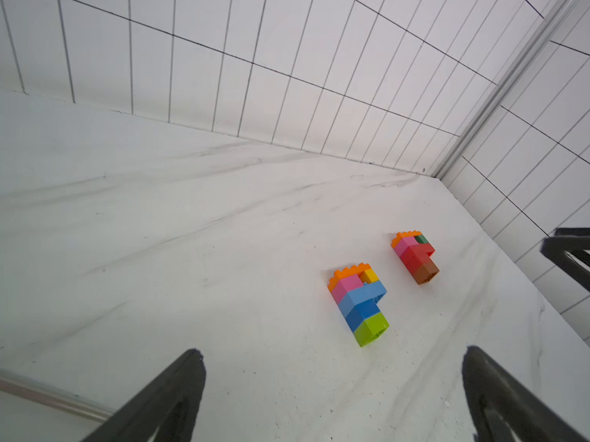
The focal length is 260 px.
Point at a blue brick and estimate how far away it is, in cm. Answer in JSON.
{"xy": [372, 291], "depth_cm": 35.1}
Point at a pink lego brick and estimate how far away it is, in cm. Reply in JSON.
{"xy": [351, 282], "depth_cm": 34.8}
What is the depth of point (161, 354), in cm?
23.2
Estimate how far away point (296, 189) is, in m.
0.492
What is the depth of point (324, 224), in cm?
45.6
